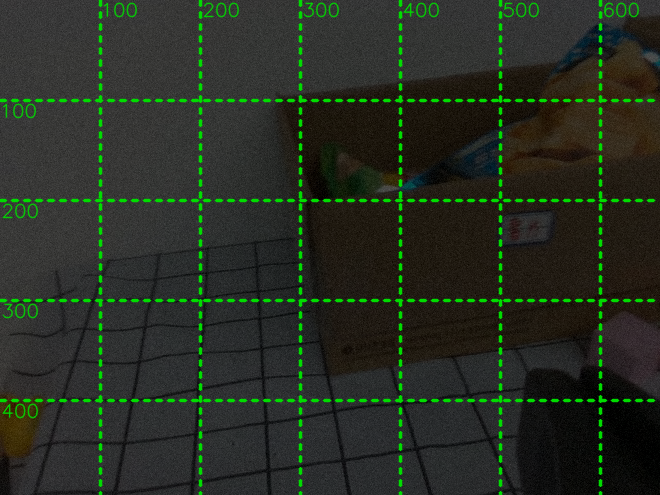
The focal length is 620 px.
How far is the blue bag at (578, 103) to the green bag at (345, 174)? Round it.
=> 19 cm
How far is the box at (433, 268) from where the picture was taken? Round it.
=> 42 cm
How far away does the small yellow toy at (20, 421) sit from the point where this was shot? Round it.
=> 47 cm
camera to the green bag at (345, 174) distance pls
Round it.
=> 54 cm
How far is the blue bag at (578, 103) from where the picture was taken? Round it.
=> 46 cm
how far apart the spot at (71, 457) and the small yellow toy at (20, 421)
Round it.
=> 7 cm
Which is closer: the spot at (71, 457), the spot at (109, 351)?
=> The spot at (71, 457)
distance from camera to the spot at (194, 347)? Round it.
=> 52 cm
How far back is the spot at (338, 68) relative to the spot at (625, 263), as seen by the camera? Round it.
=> 12 cm
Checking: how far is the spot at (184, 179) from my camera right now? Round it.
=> 61 cm
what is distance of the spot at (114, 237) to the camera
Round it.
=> 63 cm
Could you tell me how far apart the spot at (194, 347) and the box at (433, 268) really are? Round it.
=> 21 cm
